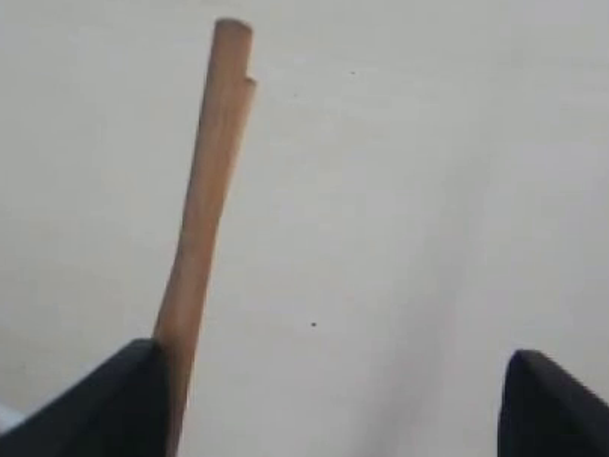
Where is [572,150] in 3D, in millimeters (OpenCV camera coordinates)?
(92, -27, 254)

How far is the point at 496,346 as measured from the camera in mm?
230

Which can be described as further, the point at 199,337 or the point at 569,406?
the point at 199,337

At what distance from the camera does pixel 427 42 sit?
0.919 feet

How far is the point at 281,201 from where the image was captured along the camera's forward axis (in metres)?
0.261

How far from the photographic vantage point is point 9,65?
303 mm

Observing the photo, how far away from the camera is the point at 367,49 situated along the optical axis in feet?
0.927

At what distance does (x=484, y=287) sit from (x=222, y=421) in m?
0.093

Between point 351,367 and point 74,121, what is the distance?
14.4 centimetres

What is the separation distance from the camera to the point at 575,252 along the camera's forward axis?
239 millimetres

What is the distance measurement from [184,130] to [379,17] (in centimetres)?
8.8

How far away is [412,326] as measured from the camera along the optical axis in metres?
0.236

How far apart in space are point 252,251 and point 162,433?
0.139 m

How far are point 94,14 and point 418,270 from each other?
17.4 centimetres

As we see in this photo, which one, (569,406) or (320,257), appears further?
(320,257)

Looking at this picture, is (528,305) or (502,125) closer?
(528,305)

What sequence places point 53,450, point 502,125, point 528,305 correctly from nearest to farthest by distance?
point 53,450
point 528,305
point 502,125

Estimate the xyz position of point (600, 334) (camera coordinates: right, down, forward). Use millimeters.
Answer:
(90, 32, 227)

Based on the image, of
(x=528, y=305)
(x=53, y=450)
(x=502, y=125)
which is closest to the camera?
(x=53, y=450)

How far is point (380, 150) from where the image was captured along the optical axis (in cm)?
26.4

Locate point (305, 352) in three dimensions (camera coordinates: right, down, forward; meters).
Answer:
(0.000, 0.039, 0.237)

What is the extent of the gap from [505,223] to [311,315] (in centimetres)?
7.1

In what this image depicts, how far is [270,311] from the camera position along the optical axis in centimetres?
24.5
